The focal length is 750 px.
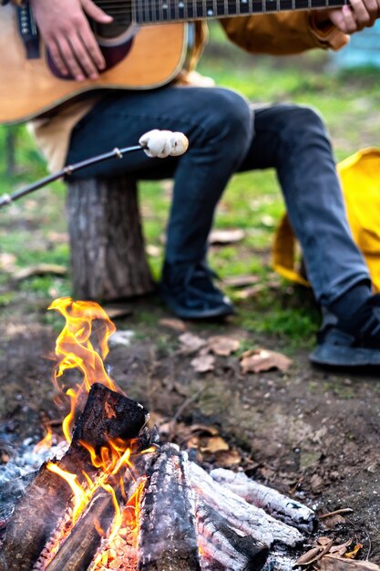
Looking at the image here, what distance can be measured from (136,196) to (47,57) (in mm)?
798

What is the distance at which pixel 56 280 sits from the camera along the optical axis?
13.1 feet

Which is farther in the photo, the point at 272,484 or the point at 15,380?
the point at 15,380

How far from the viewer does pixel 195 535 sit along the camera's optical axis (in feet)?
5.92

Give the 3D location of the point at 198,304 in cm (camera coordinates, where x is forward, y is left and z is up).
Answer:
(343, -4, -9)

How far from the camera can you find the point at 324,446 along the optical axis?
2455 millimetres

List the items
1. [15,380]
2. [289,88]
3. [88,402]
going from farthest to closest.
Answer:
[289,88] → [15,380] → [88,402]

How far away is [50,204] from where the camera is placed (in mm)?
5398

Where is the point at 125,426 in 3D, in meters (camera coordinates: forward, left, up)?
(2.09, 0.18, -0.39)

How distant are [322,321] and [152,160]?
1039mm

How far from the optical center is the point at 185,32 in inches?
122

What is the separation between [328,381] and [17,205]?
3.19 metres

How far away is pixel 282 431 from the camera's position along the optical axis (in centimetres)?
258

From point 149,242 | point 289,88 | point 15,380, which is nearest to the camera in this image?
point 15,380

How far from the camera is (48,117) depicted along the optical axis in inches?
129

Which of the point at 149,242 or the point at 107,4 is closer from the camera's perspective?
the point at 107,4

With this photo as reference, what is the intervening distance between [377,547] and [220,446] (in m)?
0.72

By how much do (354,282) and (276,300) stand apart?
2.73ft

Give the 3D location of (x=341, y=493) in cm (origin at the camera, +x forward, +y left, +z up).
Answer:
(225, -46, -62)

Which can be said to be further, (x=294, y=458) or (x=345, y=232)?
(x=345, y=232)

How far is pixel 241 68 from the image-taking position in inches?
402

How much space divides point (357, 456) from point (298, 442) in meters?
0.22

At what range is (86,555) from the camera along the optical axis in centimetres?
183
